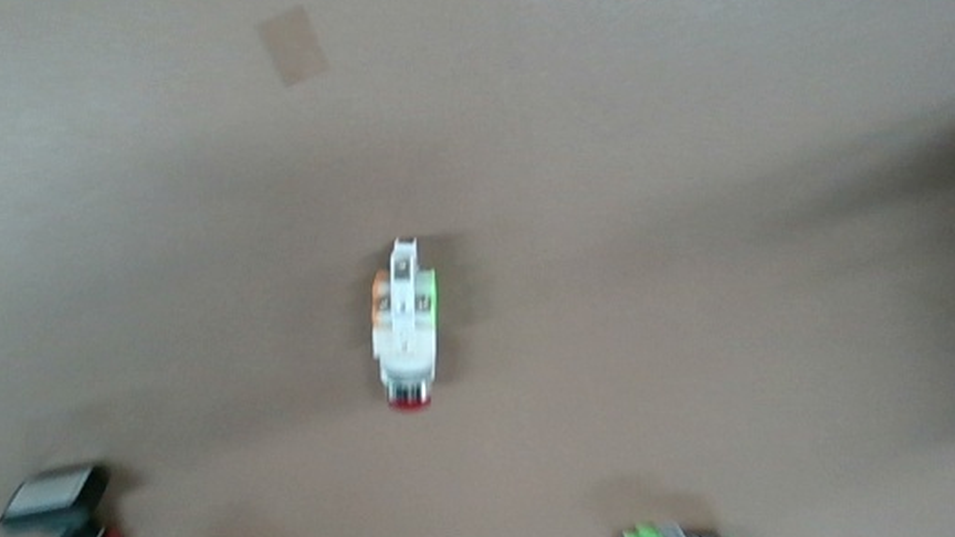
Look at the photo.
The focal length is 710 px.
Along its longest axis, the red button at (406, 333) measures 3 in.
A straight line from the white cap at (62, 503) to the red button at (406, 333) would be 8 in long.
As far as I can tell, the red button at (406, 333) is 13 in from the camera.
